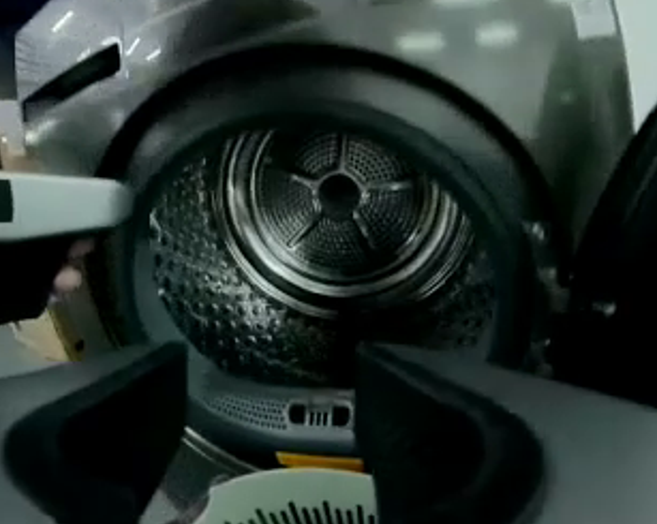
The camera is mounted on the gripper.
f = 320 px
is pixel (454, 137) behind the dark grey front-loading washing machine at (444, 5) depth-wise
yes
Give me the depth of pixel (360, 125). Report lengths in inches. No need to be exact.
approximately 9 in
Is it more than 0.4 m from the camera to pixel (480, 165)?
no
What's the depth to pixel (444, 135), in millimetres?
approximately 214 mm
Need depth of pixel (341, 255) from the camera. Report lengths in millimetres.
approximately 775 mm
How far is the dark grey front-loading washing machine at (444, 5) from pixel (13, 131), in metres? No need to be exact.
approximately 3.57 m
